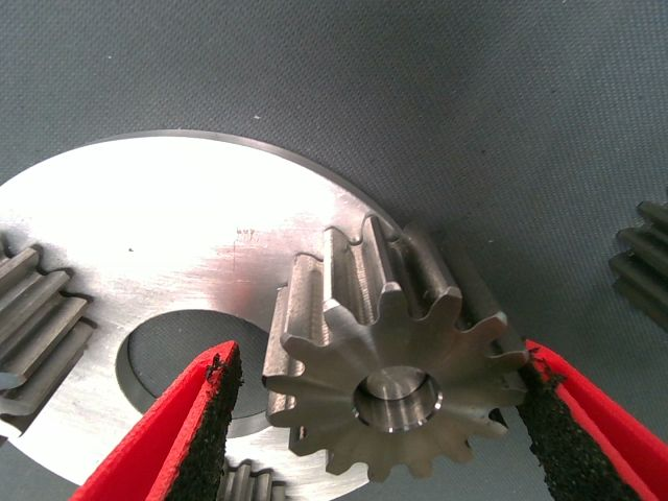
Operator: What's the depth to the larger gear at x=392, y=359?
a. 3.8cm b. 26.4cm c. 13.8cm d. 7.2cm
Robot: d.
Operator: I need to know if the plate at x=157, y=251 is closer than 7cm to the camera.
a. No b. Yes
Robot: a.
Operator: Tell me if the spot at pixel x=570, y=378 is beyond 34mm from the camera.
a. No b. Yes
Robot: b.
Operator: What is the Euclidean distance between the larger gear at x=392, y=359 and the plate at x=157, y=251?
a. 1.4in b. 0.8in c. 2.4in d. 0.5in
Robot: c.
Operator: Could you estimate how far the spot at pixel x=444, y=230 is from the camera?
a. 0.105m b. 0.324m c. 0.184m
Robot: a.
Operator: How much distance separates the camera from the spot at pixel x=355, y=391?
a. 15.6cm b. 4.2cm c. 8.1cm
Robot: c.
